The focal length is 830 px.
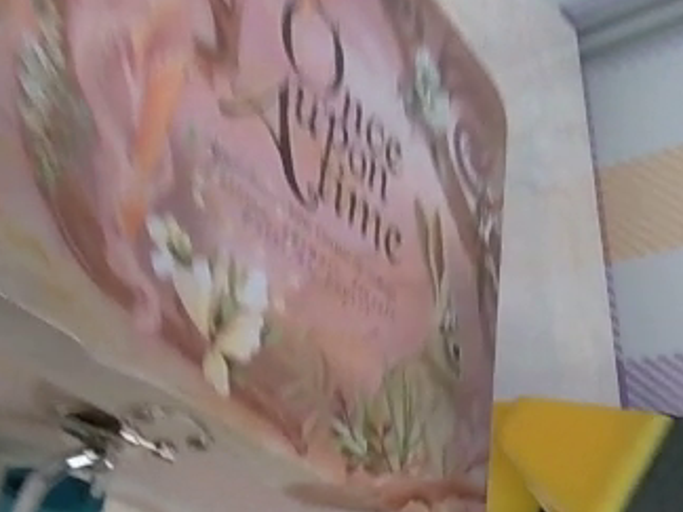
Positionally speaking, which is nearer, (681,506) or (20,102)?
(20,102)

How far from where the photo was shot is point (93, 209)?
5.80 inches

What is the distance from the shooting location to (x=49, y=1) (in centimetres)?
15.0

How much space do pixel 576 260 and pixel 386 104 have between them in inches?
16.22

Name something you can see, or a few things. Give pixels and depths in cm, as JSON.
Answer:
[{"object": "silvery hasp", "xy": [121, 432], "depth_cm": 17.4}, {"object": "thin silvery shackle", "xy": [30, 496], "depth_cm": 18.1}]

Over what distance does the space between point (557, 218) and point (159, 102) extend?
0.483m

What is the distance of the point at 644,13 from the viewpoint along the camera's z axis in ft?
2.459

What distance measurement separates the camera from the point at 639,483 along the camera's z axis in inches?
7.61

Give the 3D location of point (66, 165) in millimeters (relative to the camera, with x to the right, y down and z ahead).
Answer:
(-48, -16, 144)

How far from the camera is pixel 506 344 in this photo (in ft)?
1.622

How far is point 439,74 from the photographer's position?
0.924 feet

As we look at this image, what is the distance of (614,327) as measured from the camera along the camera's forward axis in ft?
2.398

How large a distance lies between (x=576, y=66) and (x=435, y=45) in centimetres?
48.0

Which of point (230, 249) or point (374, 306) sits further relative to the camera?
point (374, 306)

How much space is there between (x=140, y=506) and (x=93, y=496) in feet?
0.173

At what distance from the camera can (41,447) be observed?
0.655ft

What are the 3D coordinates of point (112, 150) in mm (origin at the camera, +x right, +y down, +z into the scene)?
(-43, -20, 155)
